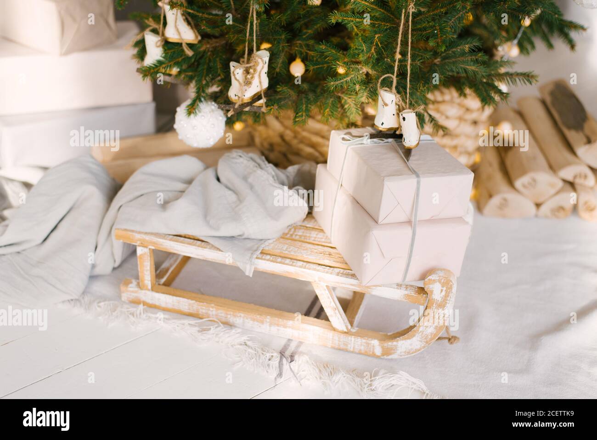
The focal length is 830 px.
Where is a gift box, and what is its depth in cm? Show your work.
Position in the image: (387, 239)
Endpoints: (313, 214), (461, 263)
Size in pixels = √((461 − 313)² + (263 − 214)²) = 156 px
True size ≈ 32.3 cm
Distance from the camera = focal length × true size / size in pixels = 830 × 32.3 / 156 = 171.9 cm
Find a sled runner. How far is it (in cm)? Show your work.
Position in the image: (299, 265)
Endpoints: (117, 239), (447, 316)
Size in pixels = √((447 − 117)² + (316 − 239)²) = 339 px
True size ≈ 74.5 cm
Distance from the camera = focal length × true size / size in pixels = 830 × 74.5 / 339 = 182.4 cm
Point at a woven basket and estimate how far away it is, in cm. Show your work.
Position in the image: (318, 133)
Endpoints: (254, 142), (488, 122)
Size in pixels = √((488 − 254)² + (142 − 122)²) = 235 px
True size ≈ 65.1 cm
Distance from the camera = focal length × true size / size in pixels = 830 × 65.1 / 235 = 229.9 cm
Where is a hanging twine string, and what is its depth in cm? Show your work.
Position in the image: (395, 69)
Endpoints: (385, 105), (403, 10)
Size in pixels = √((403 − 385)² + (105 − 10)²) = 97 px
True size ≈ 20.0 cm
Distance from the camera = focal length × true size / size in pixels = 830 × 20.0 / 97 = 171.1 cm
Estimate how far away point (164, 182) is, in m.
2.025
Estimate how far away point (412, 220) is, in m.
1.694
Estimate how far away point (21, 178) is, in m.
2.383
